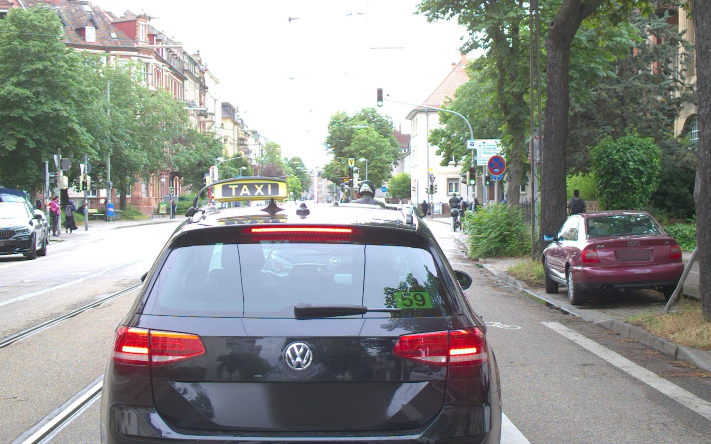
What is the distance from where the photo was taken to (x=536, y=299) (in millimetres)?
20842

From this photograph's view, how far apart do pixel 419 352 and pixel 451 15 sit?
3331 cm

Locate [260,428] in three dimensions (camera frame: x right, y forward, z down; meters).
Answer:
(-0.36, 4.93, 0.82)

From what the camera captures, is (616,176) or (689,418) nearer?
(689,418)

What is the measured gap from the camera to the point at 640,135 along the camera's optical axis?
122 ft

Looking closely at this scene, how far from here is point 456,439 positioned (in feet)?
16.5

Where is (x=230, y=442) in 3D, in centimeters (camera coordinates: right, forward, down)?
(-48, 500, 88)

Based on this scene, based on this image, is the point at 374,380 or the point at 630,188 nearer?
the point at 374,380

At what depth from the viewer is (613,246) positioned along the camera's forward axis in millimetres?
18709

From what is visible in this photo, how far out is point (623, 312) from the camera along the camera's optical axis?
60.0 feet

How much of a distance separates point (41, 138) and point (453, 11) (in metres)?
45.1

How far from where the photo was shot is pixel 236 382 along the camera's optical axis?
4989 mm

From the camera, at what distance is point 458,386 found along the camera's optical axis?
5119mm

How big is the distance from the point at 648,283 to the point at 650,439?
1040cm

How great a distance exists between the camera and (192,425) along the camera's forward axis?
16.5 ft

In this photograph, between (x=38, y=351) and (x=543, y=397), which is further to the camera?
(x=38, y=351)

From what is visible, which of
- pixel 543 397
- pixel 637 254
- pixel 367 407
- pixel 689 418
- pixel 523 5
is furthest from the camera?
pixel 523 5

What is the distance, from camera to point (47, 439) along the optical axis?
8215mm

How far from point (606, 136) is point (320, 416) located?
35354 millimetres

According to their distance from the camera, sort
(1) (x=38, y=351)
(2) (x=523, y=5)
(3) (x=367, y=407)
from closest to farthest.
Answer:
(3) (x=367, y=407) < (1) (x=38, y=351) < (2) (x=523, y=5)

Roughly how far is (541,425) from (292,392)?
160 inches

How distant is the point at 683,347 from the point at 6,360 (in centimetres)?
673

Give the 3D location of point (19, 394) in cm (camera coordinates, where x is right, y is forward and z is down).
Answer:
(-261, 992, 138)
